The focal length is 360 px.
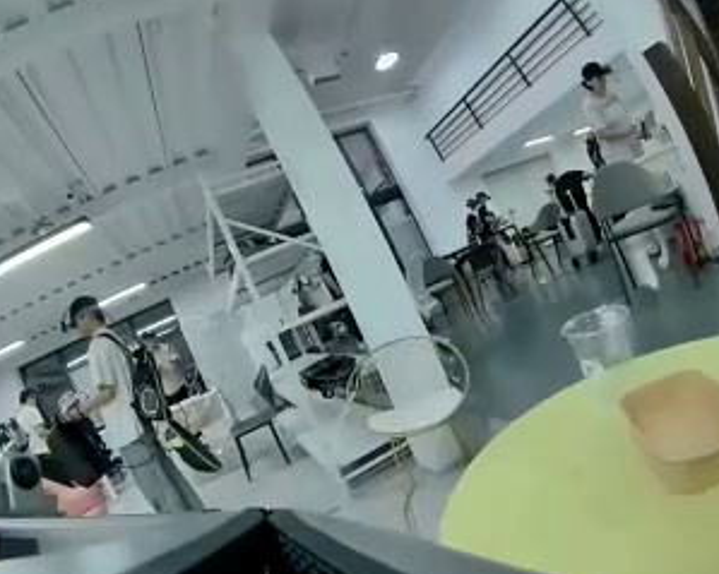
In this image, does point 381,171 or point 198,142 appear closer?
point 198,142

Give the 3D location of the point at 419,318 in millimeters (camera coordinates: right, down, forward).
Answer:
(306, 155, 1865)

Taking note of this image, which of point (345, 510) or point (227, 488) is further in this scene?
point (227, 488)

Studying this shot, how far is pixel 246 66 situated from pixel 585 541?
2.37m

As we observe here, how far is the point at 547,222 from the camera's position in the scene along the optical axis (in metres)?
4.24

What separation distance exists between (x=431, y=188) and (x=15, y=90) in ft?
24.46

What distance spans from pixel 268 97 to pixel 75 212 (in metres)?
2.26

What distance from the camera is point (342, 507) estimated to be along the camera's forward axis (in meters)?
1.72

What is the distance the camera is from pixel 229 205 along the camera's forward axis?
209.1 cm

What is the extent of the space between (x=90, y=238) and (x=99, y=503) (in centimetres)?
295.1

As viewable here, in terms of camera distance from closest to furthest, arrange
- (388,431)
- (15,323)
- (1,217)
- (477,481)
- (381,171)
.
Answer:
(477,481) → (388,431) → (1,217) → (15,323) → (381,171)

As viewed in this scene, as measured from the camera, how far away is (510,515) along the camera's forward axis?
14.13 inches

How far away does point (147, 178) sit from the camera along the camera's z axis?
299.7 cm

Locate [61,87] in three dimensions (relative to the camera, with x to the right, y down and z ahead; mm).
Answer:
(-1683, -1279, 1595)

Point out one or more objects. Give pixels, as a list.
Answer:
- container (691,426)
- clear plastic cup (599,337)

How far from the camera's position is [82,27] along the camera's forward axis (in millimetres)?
1202

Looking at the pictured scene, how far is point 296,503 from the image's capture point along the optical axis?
1933 millimetres

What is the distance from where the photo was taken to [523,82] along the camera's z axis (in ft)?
20.24
